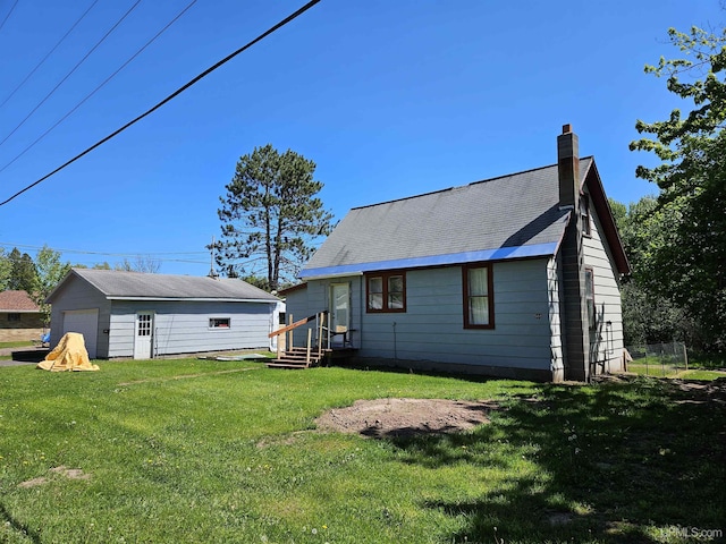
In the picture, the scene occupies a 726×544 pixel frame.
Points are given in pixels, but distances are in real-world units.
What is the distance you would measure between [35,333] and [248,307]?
26791 mm

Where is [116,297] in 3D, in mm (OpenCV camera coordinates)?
(-11006, 1139, 21000)

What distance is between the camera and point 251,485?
5.00 metres

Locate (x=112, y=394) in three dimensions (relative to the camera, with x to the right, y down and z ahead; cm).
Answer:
(-555, 273, 1045)

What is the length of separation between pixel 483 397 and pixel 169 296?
17747mm

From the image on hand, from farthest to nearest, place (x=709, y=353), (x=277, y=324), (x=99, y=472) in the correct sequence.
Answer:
(x=277, y=324)
(x=709, y=353)
(x=99, y=472)

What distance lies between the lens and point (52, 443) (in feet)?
21.7

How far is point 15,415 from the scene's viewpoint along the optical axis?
8.27 meters

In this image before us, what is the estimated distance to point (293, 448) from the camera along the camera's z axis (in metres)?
6.35

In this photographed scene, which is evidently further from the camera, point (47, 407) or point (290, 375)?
point (290, 375)

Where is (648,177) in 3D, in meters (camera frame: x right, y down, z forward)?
(10.88, -3.61, 17.95)

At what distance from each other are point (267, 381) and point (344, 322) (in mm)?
5622

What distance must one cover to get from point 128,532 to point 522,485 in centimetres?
371

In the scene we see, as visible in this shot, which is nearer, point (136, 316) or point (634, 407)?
point (634, 407)

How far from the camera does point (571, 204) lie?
13.4 metres

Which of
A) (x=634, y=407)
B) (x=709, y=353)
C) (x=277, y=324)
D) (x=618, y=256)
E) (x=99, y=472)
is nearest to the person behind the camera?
(x=99, y=472)

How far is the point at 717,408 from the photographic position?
802 centimetres

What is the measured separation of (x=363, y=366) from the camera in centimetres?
1672

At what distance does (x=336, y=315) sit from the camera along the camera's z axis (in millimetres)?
18359

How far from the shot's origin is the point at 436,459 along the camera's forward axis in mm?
5773

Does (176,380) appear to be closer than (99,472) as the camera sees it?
No

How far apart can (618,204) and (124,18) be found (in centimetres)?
3737

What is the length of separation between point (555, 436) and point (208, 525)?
478 centimetres
